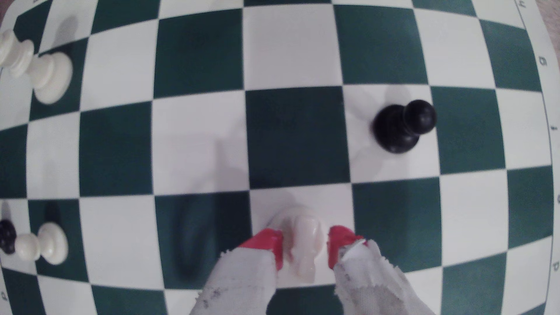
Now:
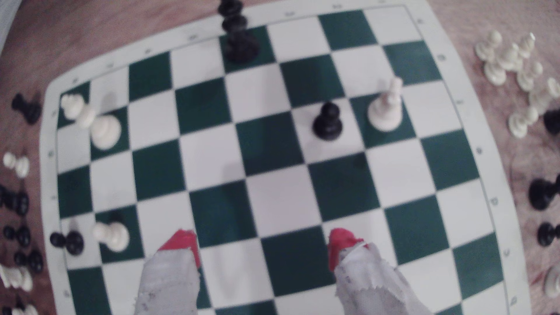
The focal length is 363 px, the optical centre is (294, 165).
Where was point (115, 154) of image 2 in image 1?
[60, 114]
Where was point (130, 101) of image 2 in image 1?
[93, 31]
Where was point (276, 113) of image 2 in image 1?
[318, 85]
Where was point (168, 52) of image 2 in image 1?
out of view
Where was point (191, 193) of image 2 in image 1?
[157, 199]
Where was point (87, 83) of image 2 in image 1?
[49, 2]
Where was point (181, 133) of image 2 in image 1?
[156, 94]
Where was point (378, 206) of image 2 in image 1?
[441, 261]
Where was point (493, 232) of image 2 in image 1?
[545, 301]
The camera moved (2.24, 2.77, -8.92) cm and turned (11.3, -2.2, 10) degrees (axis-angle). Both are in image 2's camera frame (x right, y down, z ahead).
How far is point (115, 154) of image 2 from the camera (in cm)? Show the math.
Same point in image 1: (60, 114)
Lens distortion: too large to triangulate
Depth ≈ 21.8 cm
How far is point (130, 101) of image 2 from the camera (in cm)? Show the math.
Same point in image 1: (93, 31)
Lens distortion: too large to triangulate
Depth ≈ 22.9 cm
